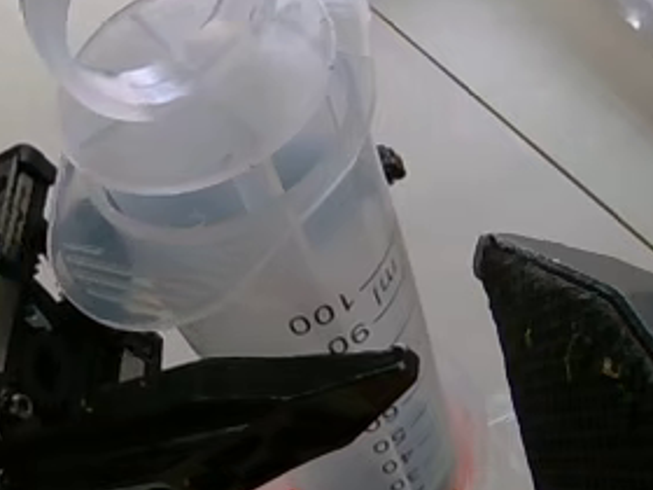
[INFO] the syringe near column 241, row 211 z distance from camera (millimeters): 128
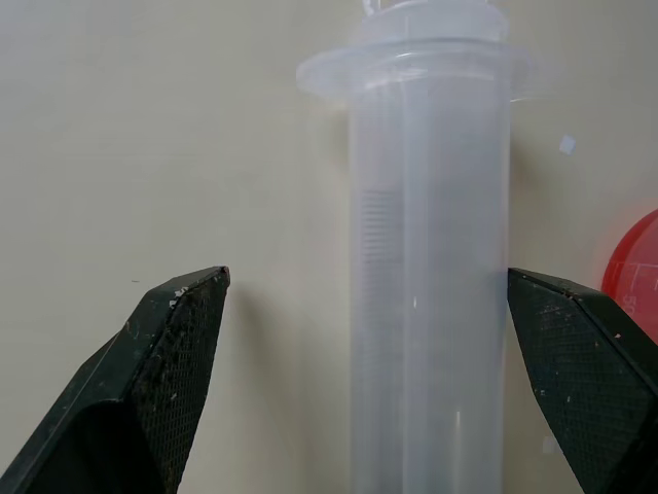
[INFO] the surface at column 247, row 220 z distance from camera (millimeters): 109
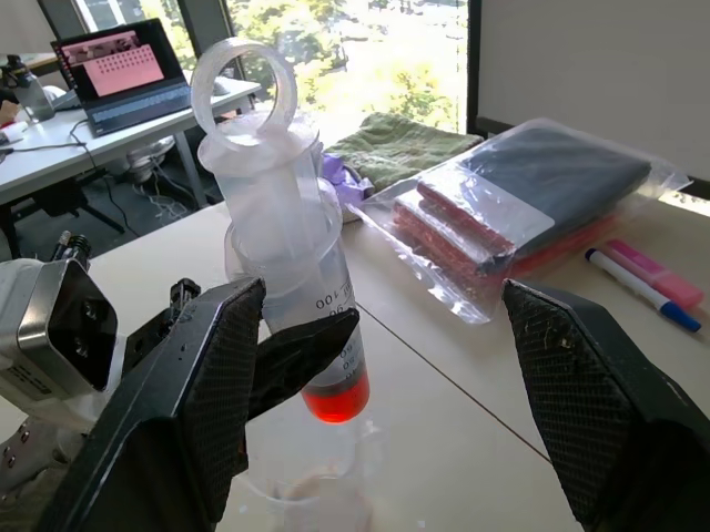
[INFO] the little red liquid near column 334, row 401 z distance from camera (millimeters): 198
